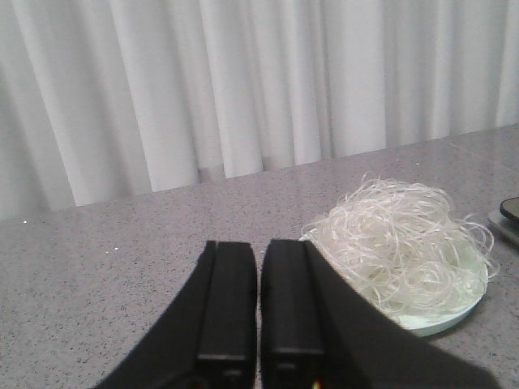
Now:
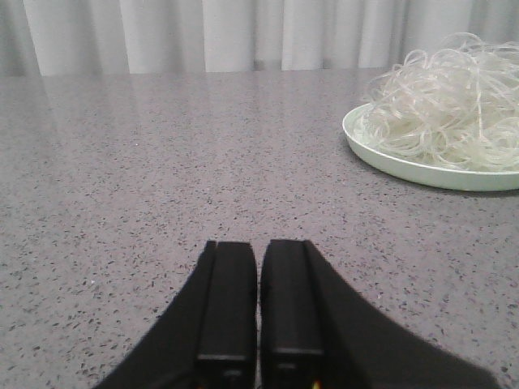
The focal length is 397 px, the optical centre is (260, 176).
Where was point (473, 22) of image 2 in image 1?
[389, 111]
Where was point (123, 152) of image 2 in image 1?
[81, 335]
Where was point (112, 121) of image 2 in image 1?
[65, 286]
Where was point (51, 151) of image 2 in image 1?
[8, 346]
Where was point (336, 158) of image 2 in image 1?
hidden
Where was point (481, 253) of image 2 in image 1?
out of view
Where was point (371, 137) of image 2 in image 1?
hidden
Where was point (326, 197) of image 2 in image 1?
hidden
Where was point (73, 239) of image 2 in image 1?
out of view
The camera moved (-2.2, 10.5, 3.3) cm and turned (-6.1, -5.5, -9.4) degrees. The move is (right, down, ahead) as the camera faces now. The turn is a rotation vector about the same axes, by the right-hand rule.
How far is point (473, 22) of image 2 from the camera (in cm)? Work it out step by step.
In image 1: (389, 111)
Lens distortion: small
With the camera's turn undone = (389, 111) rotated by (6.1, 5.5, 9.4) degrees = (449, 90)
Shift in y = 90 - 22 = 68 px
Pixels from centre = 90 - 176 = -86 px
Depth = (focal length · move down - pixels from centre · move ahead) / shift = (397 · 10.5 - (-86) · 3.3) / 68 = (4168.5 - (-283.8)) / 68 = 4452.3 / 68 = 65.5 cm
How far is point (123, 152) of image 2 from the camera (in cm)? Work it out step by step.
In image 1: (81, 335)
Lens distortion: small
With the camera's turn undone = (81, 335) rotated by (6.1, 5.5, 9.4) degrees = (111, 257)
Shift in y = 257 - 152 = 105 px
Pixels from centre = 257 - 176 = 81 px
Depth = (focal length · move down - pixels from centre · move ahead) / shift = (397 · 10.5 - 81 · 3.3) / 105 = (4168.5 - 267.3) / 105 = 3901.2 / 105 = 37.2 cm
